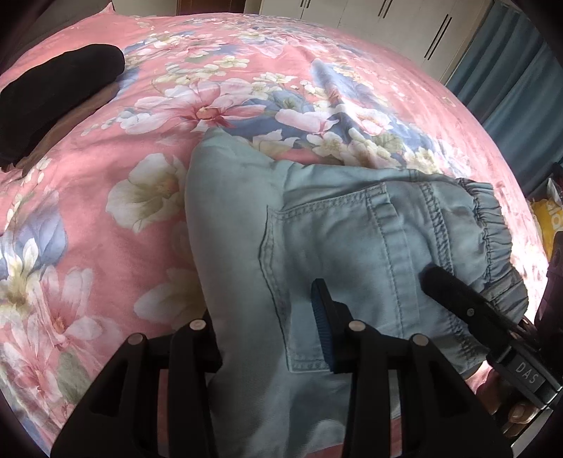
sensor-to-pixel (239, 135) distance - 192 millimeters
measured distance the bedspread at pixel (246, 88) to the pants at pixel (352, 225) - 223 millimeters
depth of the bedspread at pixel (246, 88) - 231 millimeters
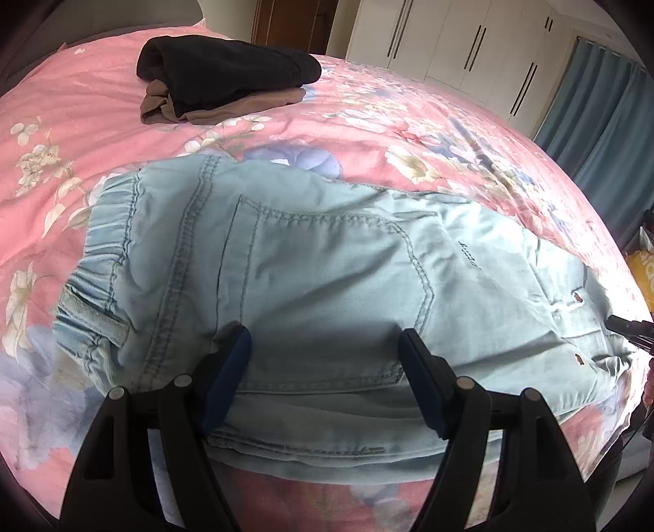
sensor-to-pixel (398, 367) distance - 106 millimeters
measured distance pixel (408, 189) to pixel (242, 346) - 198 millimeters
depth of pixel (363, 253) - 129 millimeters
